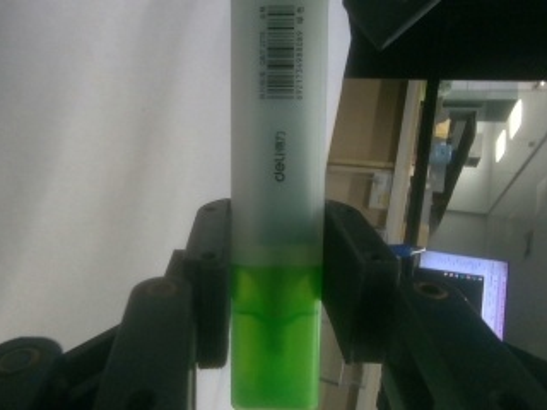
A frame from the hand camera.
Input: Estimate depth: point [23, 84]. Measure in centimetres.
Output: 11.2
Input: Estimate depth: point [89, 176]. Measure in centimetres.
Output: 14.1
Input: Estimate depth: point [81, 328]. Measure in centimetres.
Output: 14.6
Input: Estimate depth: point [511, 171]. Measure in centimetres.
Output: 358.7
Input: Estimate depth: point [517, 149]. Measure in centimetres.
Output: 356.2
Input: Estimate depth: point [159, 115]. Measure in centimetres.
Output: 17.7
